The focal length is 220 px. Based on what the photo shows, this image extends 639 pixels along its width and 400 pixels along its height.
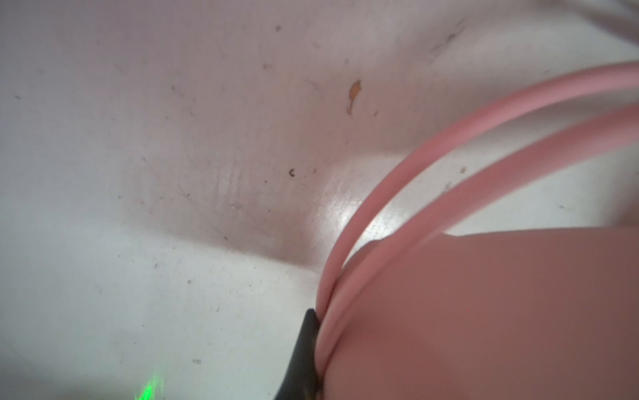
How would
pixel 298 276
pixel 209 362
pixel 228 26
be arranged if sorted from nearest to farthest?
pixel 228 26 → pixel 298 276 → pixel 209 362

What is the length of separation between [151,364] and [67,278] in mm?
68

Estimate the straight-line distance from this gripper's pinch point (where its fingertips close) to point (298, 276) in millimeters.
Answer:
26

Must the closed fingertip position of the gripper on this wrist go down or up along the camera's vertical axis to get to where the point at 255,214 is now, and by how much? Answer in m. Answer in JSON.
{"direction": "up", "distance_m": 0.044}

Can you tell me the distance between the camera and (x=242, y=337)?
0.430 feet

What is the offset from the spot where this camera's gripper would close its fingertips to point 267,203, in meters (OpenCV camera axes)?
(-0.022, -0.048, 0.002)

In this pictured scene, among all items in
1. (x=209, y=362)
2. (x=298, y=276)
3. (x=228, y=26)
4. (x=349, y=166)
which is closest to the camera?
(x=228, y=26)

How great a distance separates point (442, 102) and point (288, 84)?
57 millimetres

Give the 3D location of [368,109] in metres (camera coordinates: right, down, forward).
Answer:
(0.018, -0.030, 0.083)

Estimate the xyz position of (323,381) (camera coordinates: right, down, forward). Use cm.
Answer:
(0.1, 4.7, 6.0)

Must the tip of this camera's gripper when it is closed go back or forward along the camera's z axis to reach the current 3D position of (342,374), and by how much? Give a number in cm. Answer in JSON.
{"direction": "back", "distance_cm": 3.2}

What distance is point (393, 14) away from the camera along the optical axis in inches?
2.83

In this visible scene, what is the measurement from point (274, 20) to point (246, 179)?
5.2 cm

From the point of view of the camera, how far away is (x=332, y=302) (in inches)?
2.94

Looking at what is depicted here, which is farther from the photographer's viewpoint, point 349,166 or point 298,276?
point 298,276

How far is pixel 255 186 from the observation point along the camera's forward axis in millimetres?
93

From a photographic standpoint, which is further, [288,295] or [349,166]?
[288,295]

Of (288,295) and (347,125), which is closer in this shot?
(347,125)

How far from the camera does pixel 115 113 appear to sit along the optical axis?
79 mm

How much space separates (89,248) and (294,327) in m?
0.105

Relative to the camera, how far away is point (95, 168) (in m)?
0.086

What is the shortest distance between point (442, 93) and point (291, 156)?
60 millimetres

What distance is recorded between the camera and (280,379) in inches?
5.93

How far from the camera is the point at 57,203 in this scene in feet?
0.297

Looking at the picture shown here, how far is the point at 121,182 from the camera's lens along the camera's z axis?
89 mm

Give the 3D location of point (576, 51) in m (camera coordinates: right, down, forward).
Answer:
(0.091, -0.048, 0.079)
